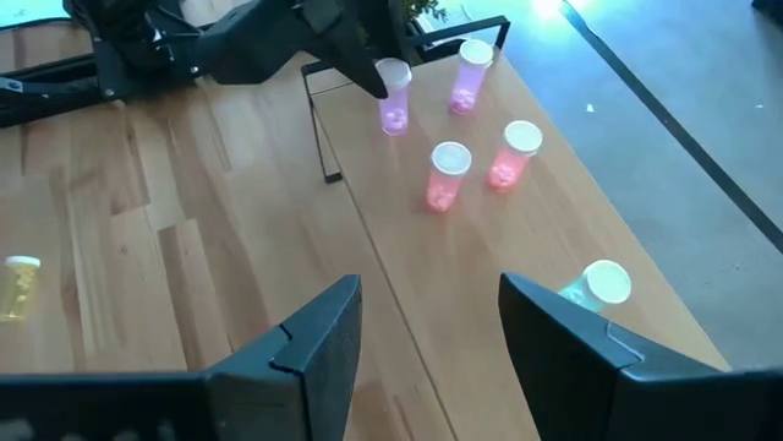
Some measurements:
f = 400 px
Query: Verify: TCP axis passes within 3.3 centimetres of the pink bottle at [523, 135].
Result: no
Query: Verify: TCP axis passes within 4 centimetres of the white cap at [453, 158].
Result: yes
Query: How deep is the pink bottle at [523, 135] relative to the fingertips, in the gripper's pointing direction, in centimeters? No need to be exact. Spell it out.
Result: nineteen centimetres
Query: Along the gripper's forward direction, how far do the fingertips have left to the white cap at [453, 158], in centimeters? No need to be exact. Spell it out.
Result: seventeen centimetres
